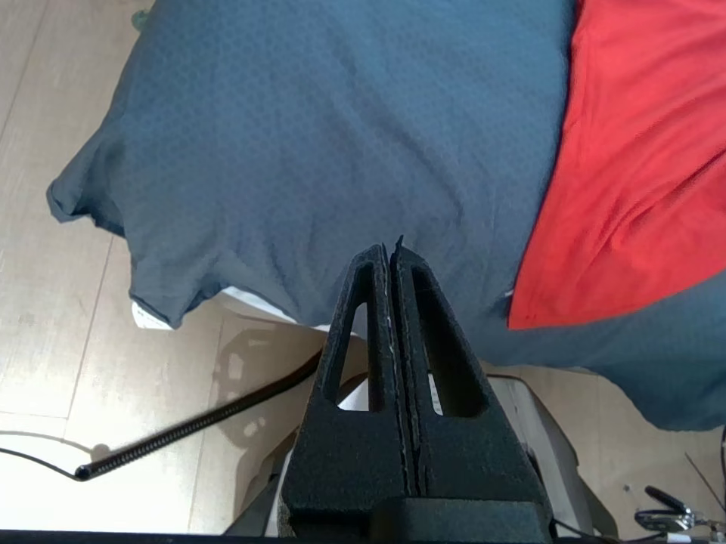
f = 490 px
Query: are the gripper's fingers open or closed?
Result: closed, or very nearly
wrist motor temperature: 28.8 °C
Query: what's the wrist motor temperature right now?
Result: 28.8 °c
Query: Depth reading at the garment at (653, 151) (cm)?
Result: 41.2 centimeters
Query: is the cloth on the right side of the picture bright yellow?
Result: no, the cloth on the right is red.
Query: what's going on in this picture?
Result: a black gripper points toward a blue-grey cloth and a red cloth, with a pale wood-look floor, a black ribbed tube and some cables around them.
